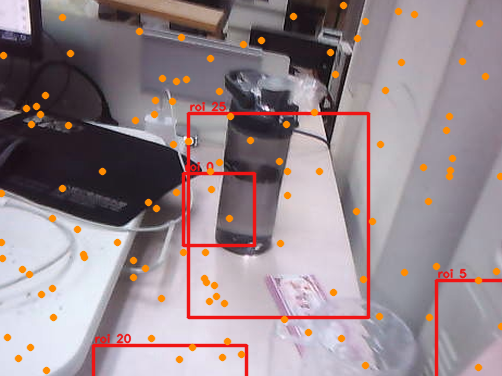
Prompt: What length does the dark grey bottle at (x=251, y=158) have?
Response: Roughly 8.1in

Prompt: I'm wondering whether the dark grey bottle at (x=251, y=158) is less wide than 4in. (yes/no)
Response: Yes

